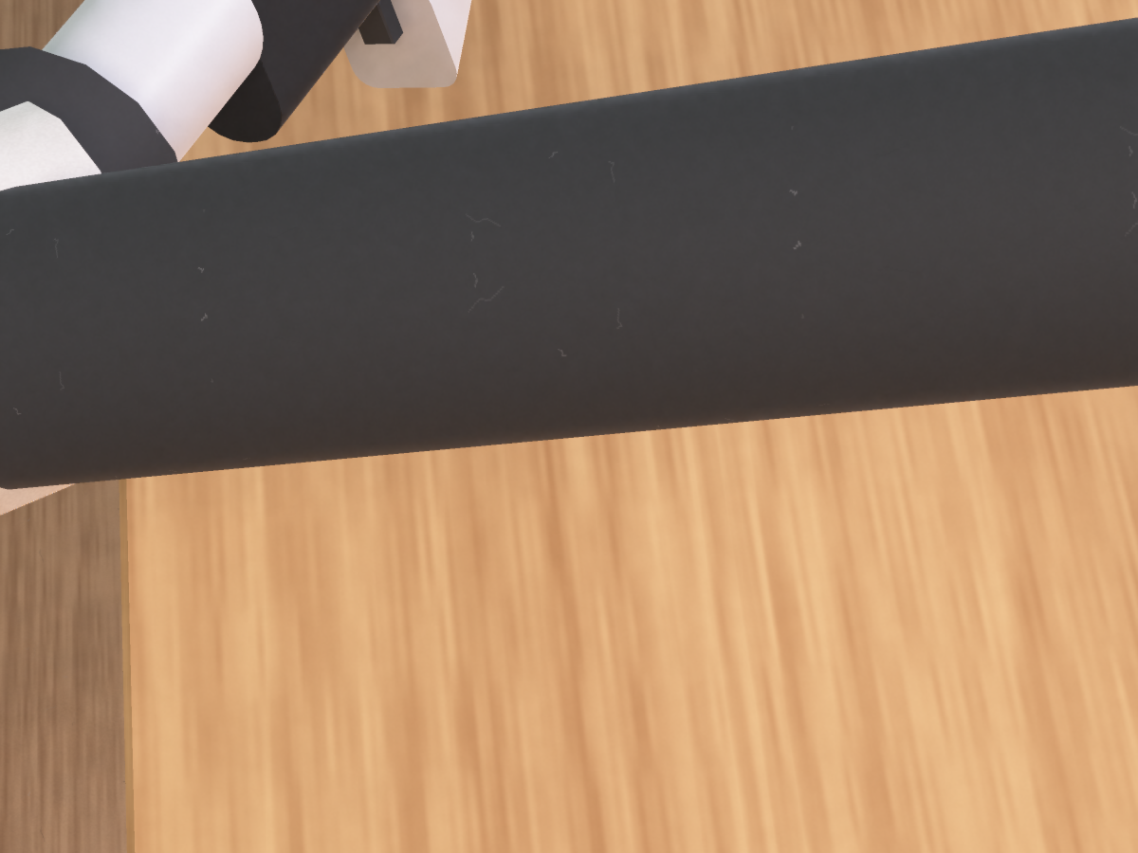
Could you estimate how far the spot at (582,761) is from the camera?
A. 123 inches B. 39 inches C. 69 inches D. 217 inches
B.
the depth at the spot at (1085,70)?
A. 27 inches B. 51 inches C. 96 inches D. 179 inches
A.
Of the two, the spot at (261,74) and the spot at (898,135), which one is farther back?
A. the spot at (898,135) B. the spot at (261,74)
B.
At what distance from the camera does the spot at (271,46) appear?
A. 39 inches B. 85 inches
A.
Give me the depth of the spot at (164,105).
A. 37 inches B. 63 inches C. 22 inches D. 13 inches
A.
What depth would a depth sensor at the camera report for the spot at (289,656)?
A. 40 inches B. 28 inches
A.
